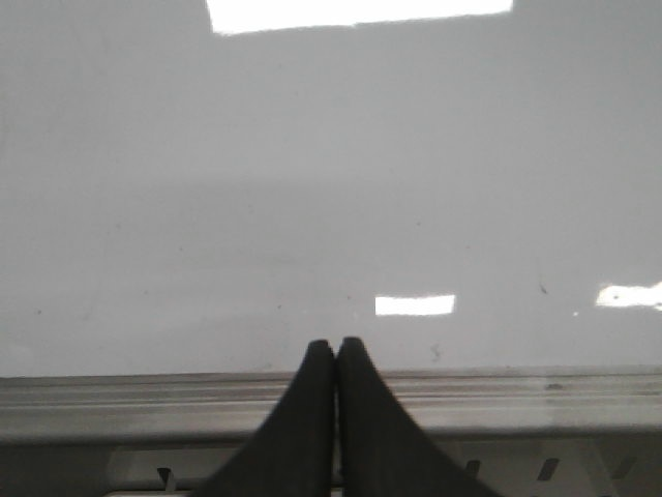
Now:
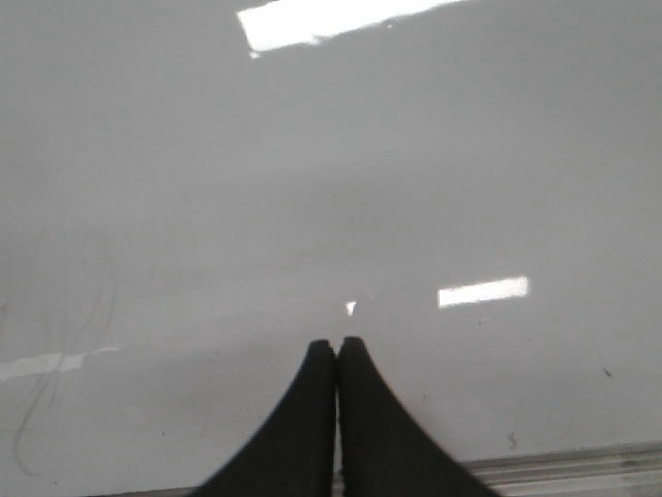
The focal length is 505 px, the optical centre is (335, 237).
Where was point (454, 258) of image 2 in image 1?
[402, 153]
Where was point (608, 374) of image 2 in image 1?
[544, 292]
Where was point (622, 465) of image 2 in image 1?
[546, 388]
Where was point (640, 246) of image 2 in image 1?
[593, 165]
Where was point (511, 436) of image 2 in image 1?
[435, 348]
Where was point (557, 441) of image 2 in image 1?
[482, 358]
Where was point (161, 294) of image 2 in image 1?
[61, 151]
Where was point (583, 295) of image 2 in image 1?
[529, 208]
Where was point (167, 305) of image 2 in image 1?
[65, 165]
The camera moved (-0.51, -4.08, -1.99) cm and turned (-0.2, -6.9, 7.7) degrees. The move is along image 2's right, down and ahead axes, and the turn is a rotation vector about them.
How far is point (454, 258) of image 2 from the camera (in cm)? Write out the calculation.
In image 1: (402, 153)
Lens distortion: small
Without the rotation = (402, 153) rotated by (0.2, 6.9, -7.7) degrees = (453, 137)
Disparity in y = 137 - 258 = -121 px
Pixels from centre = 137 - 237 = -100 px
Depth = (focal length * move down - pixels from centre * move ahead) / disparity = (505 * (-4.08) - (-100) * (-1.99)) / (-121) = (-2060.4 - 199) / (-121) = -2259.4 / (-121) = 18.7 cm
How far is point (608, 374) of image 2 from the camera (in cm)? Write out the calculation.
In image 1: (544, 292)
Lens distortion: small
Without the rotation = (544, 292) rotated by (0.2, 6.9, -7.7) degrees = (625, 259)
Disparity in y = 259 - 374 = -115 px
Pixels from centre = 259 - 237 = 22 px
Depth = (focal length * move down - pixels from centre * move ahead) / disparity = (505 * (-4.08) - 22 * (-1.99)) / (-115) = (-2060.4 - (-43.78)) / (-115) = -2016.62 / (-115) = 17.5 cm
